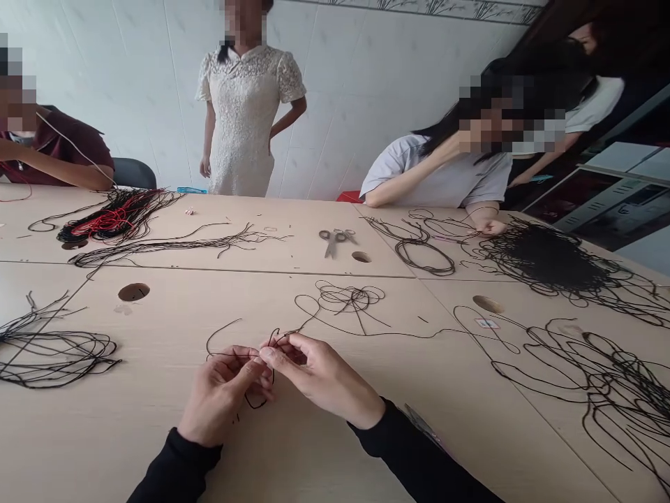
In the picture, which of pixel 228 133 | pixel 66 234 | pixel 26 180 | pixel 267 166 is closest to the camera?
pixel 66 234

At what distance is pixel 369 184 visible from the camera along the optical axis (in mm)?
897

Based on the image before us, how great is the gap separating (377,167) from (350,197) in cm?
83.9

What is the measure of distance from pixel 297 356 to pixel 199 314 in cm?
18.1

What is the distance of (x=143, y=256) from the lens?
1.277 ft

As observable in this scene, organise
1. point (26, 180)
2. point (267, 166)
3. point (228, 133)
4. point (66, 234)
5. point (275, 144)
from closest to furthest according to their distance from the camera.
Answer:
point (66, 234), point (26, 180), point (228, 133), point (267, 166), point (275, 144)

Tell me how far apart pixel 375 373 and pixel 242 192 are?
121.3 cm

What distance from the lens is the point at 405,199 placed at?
1.007 metres

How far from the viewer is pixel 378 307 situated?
1.573 feet

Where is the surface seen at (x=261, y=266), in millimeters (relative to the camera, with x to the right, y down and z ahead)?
(-163, 45, 477)

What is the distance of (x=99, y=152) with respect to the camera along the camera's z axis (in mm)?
548

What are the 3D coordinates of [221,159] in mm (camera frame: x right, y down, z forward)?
(-551, -611, 983)

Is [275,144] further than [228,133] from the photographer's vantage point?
Yes

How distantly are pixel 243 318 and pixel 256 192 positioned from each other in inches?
44.00

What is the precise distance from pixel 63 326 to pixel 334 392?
1.349 ft

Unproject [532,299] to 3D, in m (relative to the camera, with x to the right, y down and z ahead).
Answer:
(0.399, 0.140, 0.651)

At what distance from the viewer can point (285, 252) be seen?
545 mm

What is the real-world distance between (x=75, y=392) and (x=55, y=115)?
3.315 ft

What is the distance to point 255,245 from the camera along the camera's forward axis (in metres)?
0.537

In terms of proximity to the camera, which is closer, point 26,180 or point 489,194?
point 26,180

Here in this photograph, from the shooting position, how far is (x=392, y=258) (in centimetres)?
65.0

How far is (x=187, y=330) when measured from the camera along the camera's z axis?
0.969ft

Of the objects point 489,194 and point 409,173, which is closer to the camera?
point 409,173
